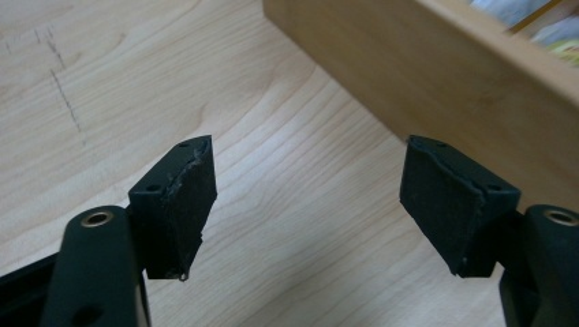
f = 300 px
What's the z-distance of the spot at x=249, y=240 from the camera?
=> 0.144 m
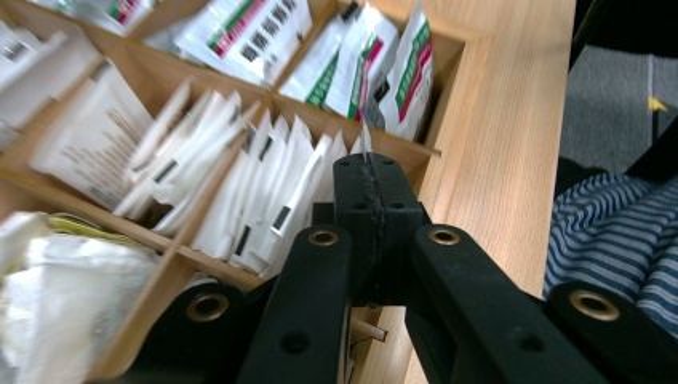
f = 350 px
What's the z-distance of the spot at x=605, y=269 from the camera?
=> 0.227 m
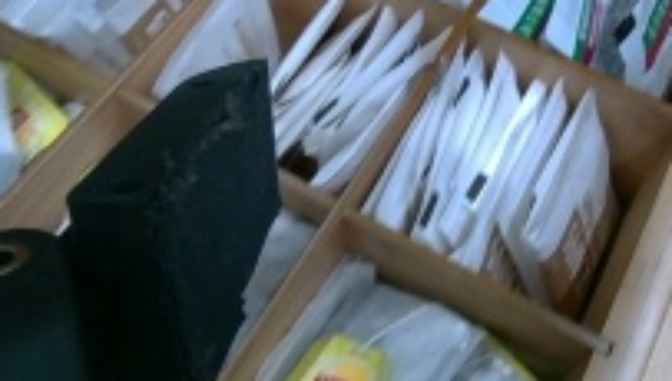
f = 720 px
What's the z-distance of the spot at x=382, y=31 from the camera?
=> 0.208 m
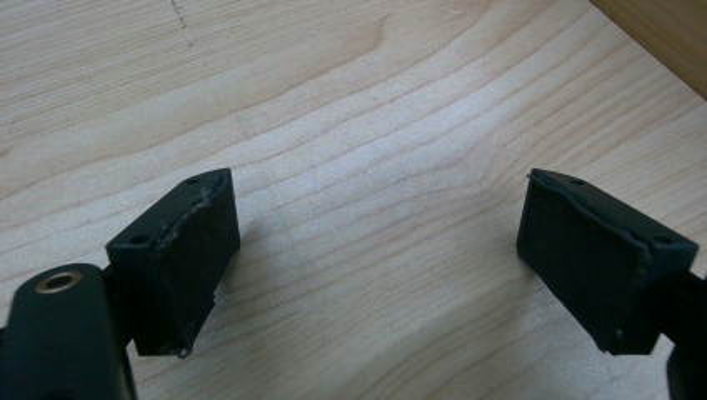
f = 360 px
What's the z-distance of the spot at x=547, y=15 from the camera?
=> 0.138 m
